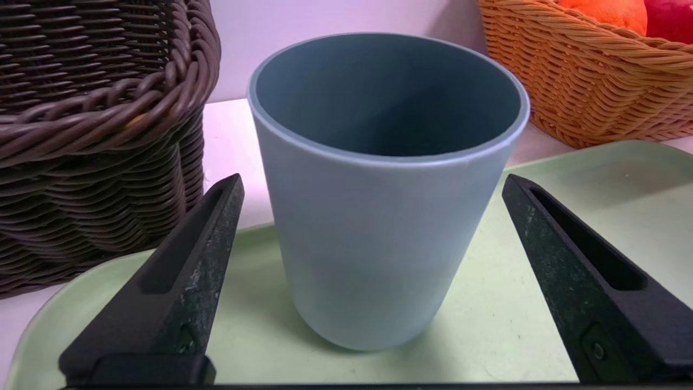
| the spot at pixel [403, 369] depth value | 14.5 cm |
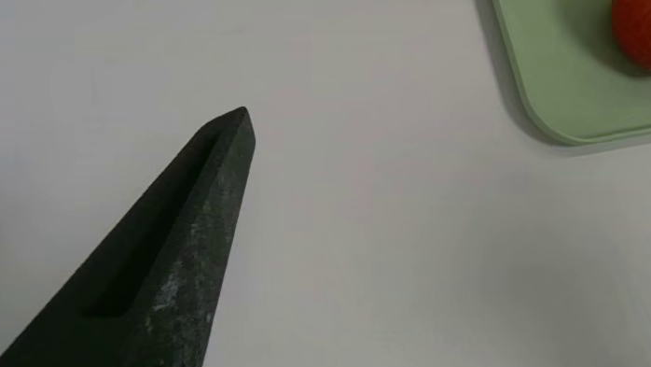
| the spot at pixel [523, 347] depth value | 29.7 cm |
